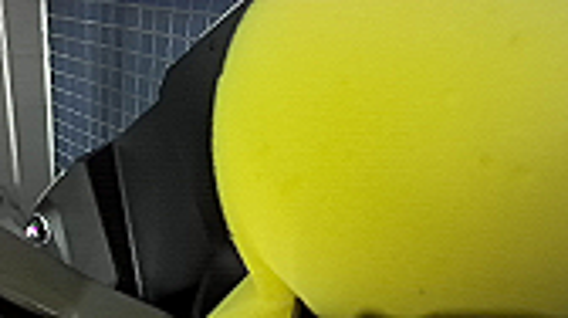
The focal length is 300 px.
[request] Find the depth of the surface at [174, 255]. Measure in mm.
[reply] The surface at [174, 255] sits about 373 mm away.
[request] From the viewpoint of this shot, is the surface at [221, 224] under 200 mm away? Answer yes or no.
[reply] no
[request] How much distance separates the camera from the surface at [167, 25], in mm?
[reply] Roughly 613 mm from the viewpoint.
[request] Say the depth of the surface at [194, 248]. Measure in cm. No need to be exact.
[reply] 35 cm or so.
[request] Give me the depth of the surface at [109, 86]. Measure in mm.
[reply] Somewhere near 768 mm.
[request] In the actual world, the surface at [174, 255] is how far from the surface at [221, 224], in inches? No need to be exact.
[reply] Looks like 5 in.
